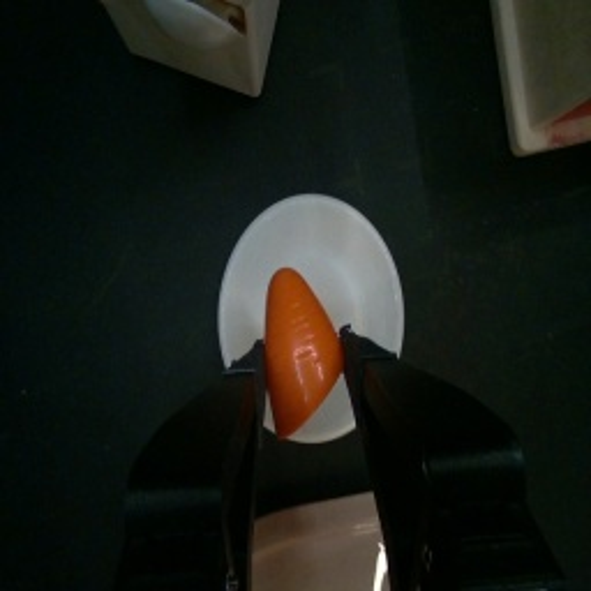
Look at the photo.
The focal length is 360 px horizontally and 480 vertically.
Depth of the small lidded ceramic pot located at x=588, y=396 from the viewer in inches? I don't see the small lidded ceramic pot anywhere in the frame.
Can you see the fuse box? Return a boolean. False
What's the depth of the small plate located at x=319, y=250 in this frame in inches? 9 in or so.
From where this photo was taken, how far away is the point at x=423, y=54 in inches? It's roughly 10 in from the lens.
Estimate the camera's range to the point at x=111, y=116. Measure in inches. 10 in from the camera.
